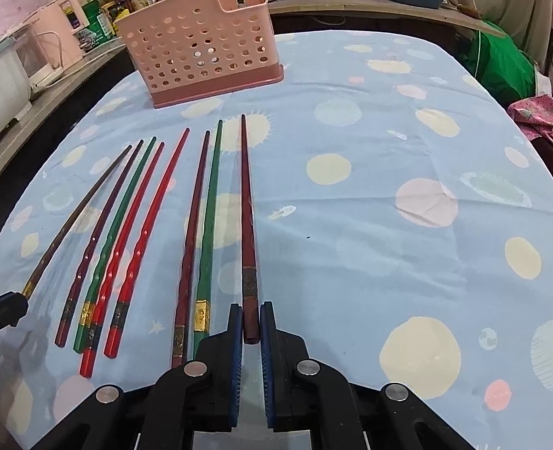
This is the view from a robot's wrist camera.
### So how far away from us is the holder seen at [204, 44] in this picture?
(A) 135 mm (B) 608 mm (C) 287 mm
(C)

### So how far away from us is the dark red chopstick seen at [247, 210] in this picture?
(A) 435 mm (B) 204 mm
(B)

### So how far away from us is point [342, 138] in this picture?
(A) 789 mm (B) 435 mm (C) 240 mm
(C)

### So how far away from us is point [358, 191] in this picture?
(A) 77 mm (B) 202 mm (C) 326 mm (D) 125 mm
(B)

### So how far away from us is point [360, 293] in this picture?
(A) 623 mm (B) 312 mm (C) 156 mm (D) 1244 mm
(C)

